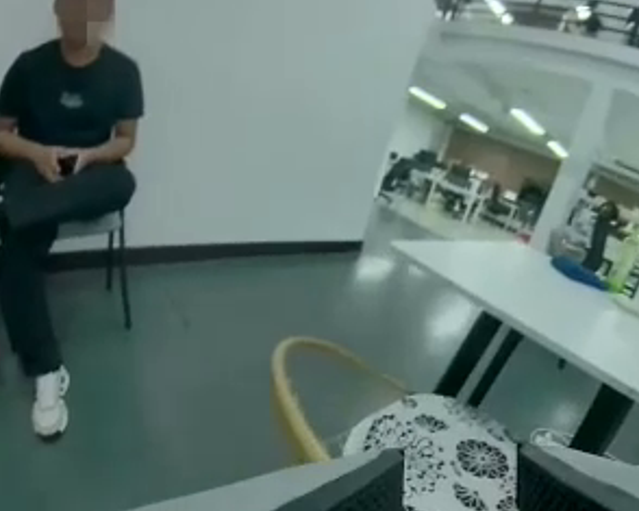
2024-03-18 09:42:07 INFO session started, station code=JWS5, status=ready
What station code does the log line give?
Station code JWS5
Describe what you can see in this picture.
A person in dark clothes and white shoes sits on a chair against a white wall, with a white table and a chair with a patterned seat nearby and an office area in the background.
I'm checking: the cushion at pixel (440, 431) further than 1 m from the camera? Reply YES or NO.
NO
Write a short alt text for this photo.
A tilted view of an indoor space with a seated person, a white table and desks in the background.
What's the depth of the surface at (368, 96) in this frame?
2.26 m
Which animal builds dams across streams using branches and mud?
Beavers build dams across streams with branches and mud.
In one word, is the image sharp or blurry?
Blurry
